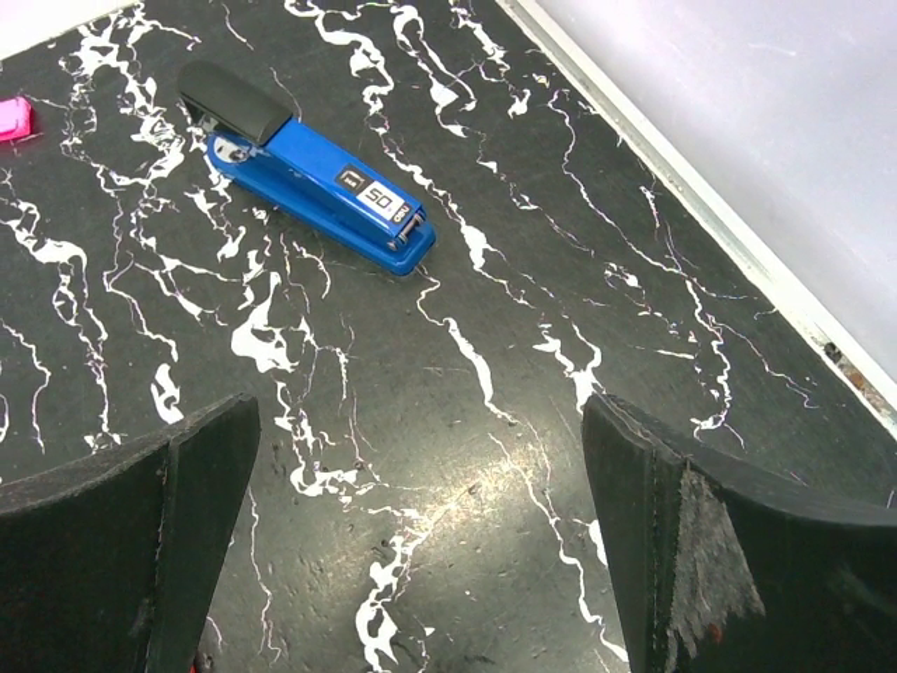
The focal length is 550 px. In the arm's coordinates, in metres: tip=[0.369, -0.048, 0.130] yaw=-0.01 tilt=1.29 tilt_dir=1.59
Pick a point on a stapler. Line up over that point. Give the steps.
Stapler: at (259, 146)
Where the gripper would land: (449, 476)
Error right in the picture ~ -0.089 m
Error up in the picture ~ 0.154 m
Picture right, in the arm's axes = (cos(yaw), sin(yaw)) = (cos(-0.01), sin(-0.01)) = (1.000, -0.010)
Picture up, in the arm's axes = (-sin(yaw), cos(yaw)) = (0.010, 1.000)
Move = error right * picture right + error up * picture up = -0.089 * (1.000, -0.010) + 0.154 * (0.010, 1.000) = (-0.087, 0.155) m
Target = tip + move = (0.369, -0.048) + (-0.087, 0.155) = (0.282, 0.107) m
Distance to move = sqrt((-0.087)**2 + 0.155**2) = 0.178 m
Lined up already (within 0.02 m)? 0.178 >= 0.02, so no
